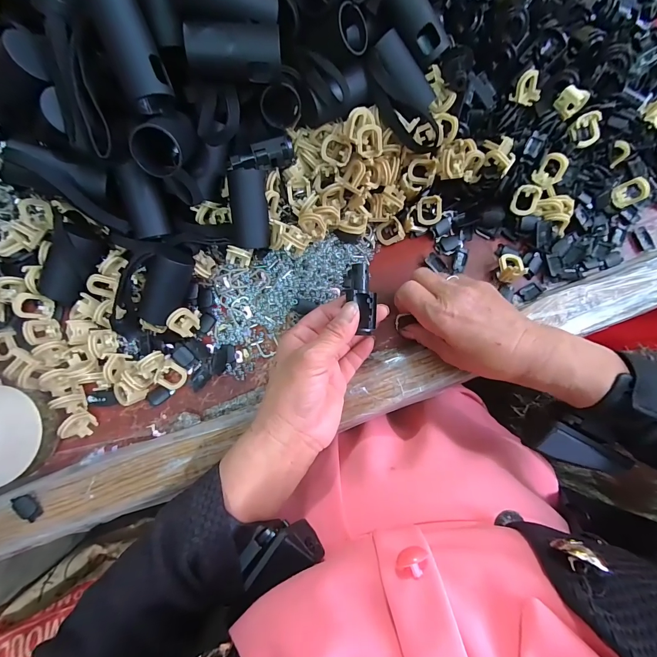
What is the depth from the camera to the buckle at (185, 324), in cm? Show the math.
Edge pixels: (170, 314), (198, 330)
Real size parallel to the image plane ≈ 2.8 cm
Size in pixels = √((198 − 170)² + (330 − 314)²) = 32 px
Focal length ≈ 330 px
Distance from the camera = focal length × real size / size in pixels = 330 × 2.8 / 32 = 28.9 cm
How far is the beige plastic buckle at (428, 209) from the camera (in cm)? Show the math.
Edge pixels: (428, 195), (428, 226)
Real size parallel to the image plane ≈ 2.8 cm
Size in pixels = 226 − 195 = 31 px
Distance from the camera = focal length × real size / size in pixels = 330 × 2.8 / 31 = 29.8 cm
